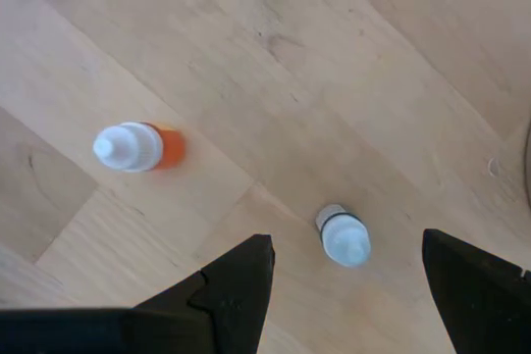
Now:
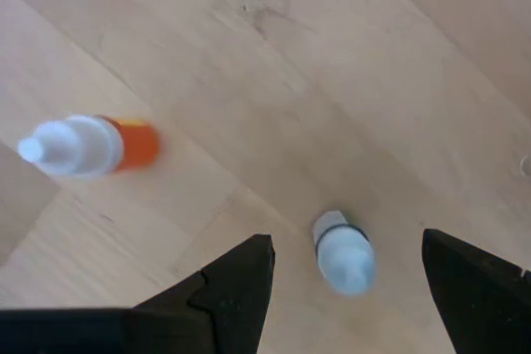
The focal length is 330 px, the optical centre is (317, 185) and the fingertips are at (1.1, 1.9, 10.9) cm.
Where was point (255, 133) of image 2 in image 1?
[267, 138]
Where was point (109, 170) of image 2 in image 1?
[149, 168]
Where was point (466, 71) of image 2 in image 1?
[442, 89]
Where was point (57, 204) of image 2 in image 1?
[95, 198]
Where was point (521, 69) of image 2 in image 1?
[487, 87]
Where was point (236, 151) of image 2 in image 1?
[252, 153]
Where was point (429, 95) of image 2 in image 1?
[413, 108]
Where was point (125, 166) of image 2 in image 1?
[160, 165]
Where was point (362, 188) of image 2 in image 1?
[358, 184]
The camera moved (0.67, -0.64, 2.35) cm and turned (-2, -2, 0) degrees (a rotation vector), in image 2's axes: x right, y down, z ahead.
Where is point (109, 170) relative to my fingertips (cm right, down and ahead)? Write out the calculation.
Same point in image 1: (149, 168)
Lens distortion: small
Corrected for the turn = (149, 168) rotated by (2, 2, 0) degrees = (163, 157)
Parallax in x = 163 - 109 = 54 px
Pixels from centre = 163 - 317 = -154 px
Depth = (focal length * move right - pixels from centre * move ahead) / parallax = (330 * 0.67 - (-154) * 2.35) / 54 = (221.1 - (-361.9)) / 54 = 583 / 54 = 10.8 cm
Right of the camera = (x - centre x) * depth / focal length = (109 - 317) * 10.8 / 330 = -6.8 cm
Down from the camera = (y - centre y) * depth / focal length = (170 - 185) * 10.8 / 330 = -0.5 cm
Offset = (right, down, depth) - fingertips = (-6.8, -0.5, 10.8) - (1.1, 1.9, 10.9) = (-7.9, -2.4, -0.1) cm
Between the fingers? no
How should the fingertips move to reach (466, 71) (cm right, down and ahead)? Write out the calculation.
Same point in image 1: (442, 89)
Lens distortion: small
Corrected for the turn = (442, 89) rotated by (2, 2, 0) degrees = (457, 75)
Parallax in x = 457 - 466 = -9 px, too small to triangulate
Depth by eye: about 12.5 cm
Right of the camera = (x - centre x) * depth / focal length = (466 - 317) * 12.5 / 330 = 5.6 cm
Down from the camera = (y - centre y) * depth / focal length = (71 - 185) * 12.5 / 330 = -4.3 cm
Offset = (right, down, depth) - fingertips = (5.6, -4.3, 12.5) - (1.1, 1.9, 10.9) = (4.5, -6.2, 1.6) cm
Between the fingers? no
